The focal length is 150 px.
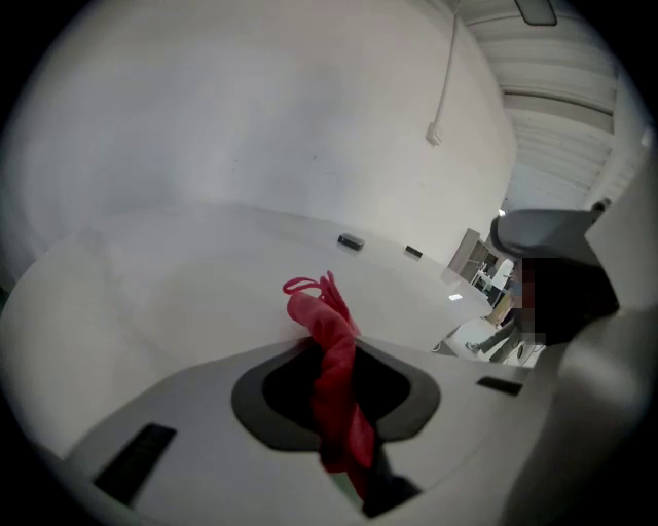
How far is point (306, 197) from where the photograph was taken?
505 millimetres

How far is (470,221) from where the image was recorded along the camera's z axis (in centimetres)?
108.1

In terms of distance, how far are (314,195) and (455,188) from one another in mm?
945

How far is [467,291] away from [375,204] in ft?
1.574

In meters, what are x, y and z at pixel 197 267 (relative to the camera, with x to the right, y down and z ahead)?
(-0.175, 0.007, 0.169)

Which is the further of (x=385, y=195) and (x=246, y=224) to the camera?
(x=385, y=195)

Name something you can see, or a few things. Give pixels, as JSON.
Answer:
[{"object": "tabletop", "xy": [155, 298]}, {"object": "cloth", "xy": [326, 343]}]

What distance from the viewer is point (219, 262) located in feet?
0.637

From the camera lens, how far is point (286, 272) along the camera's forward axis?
0.742 feet

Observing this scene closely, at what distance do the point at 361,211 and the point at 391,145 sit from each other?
29.8cm

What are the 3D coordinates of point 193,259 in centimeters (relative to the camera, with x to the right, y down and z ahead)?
(-19.4, -0.5, 17.9)

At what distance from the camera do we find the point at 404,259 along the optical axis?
18.21 inches

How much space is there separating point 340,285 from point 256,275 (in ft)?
0.408

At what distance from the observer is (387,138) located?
483 mm

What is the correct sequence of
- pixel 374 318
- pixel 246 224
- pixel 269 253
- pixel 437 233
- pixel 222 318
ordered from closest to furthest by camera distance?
1. pixel 222 318
2. pixel 374 318
3. pixel 269 253
4. pixel 246 224
5. pixel 437 233

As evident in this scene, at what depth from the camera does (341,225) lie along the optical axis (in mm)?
578

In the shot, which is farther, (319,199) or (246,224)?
(319,199)

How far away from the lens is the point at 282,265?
239 mm
